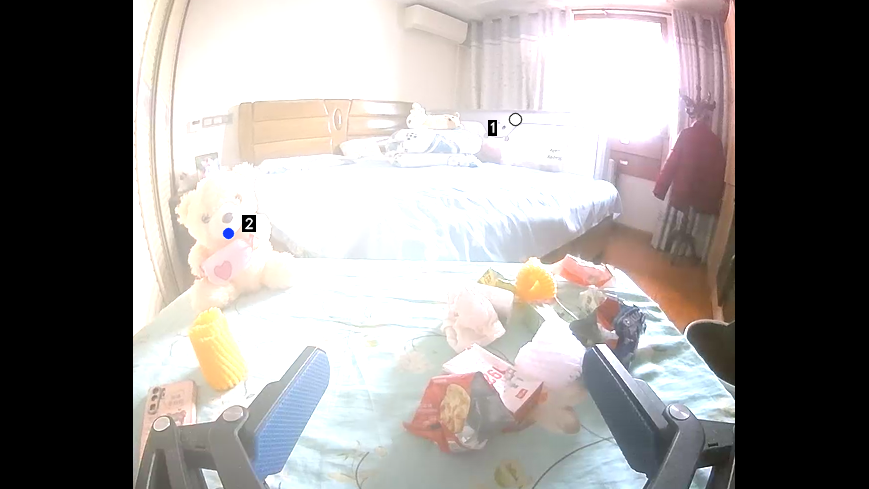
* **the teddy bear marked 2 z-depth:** 38 cm
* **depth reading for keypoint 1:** 222 cm
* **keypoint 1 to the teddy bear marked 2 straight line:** 229 cm
